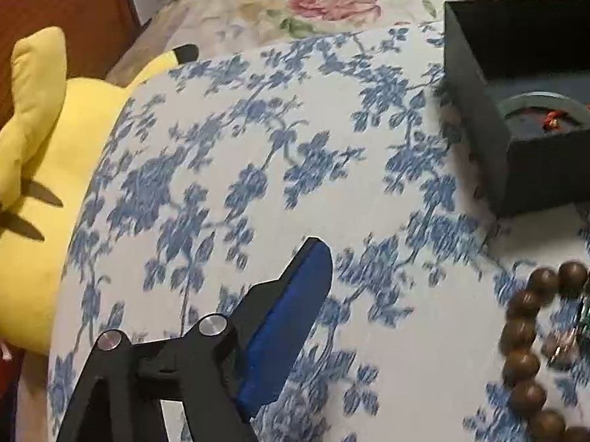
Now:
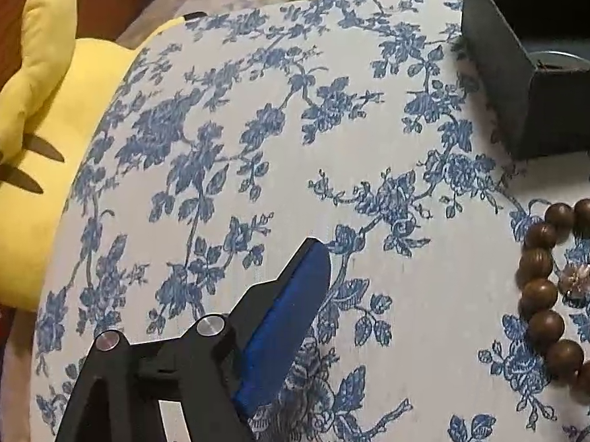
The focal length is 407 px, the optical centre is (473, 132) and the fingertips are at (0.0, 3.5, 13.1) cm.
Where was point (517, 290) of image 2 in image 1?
[501, 357]
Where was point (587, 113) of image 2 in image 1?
[571, 170]
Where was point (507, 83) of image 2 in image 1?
[487, 141]
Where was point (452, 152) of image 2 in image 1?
[434, 213]
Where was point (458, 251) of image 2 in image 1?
[442, 320]
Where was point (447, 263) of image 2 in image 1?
[431, 333]
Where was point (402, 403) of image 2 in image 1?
out of view
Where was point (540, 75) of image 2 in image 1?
[517, 142]
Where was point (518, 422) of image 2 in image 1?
out of view
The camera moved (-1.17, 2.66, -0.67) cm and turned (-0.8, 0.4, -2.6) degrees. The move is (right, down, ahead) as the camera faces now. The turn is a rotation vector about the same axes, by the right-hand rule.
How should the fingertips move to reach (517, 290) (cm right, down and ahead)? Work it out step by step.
Same point in image 1: (501, 357)
Lens distortion: too large to triangulate
Depth by eye: about 15.6 cm
Right of the camera: about 1.8 cm
Down from the camera: about 6.4 cm
Offset = (right, down, depth) - fingertips = (1.8, 6.4, 15.6) - (0.0, 3.5, 13.1) = (1.8, 2.9, 2.5) cm
Between the fingers? no
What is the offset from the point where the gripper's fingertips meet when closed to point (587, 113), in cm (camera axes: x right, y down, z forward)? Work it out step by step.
Same point in image 1: (571, 170)
Lens distortion: small
With the camera's turn undone = (571, 170) rotated by (0.8, -0.4, 2.6) degrees = (566, 169)
Shift in y = 169 - 113 = 56 px
Pixels from centre = 169 - 132 = 37 px
Depth = (focal length * move down - pixels from centre * move ahead) / shift = (407 * 2.66 - 37 * (-0.67)) / 56 = (1082.62 - (-24.79)) / 56 = 1107.41 / 56 = 19.8 cm
Right of the camera = (x - centre x) * depth / focal length = (587 - 473) * 19.8 / 407 = 5.5 cm
Down from the camera = (y - centre y) * depth / focal length = (113 - 132) * 19.8 / 407 = -0.9 cm
Offset = (right, down, depth) - fingertips = (5.5, -0.9, 19.8) - (0.0, 3.5, 13.1) = (5.5, -4.4, 6.7) cm
Between the fingers? no
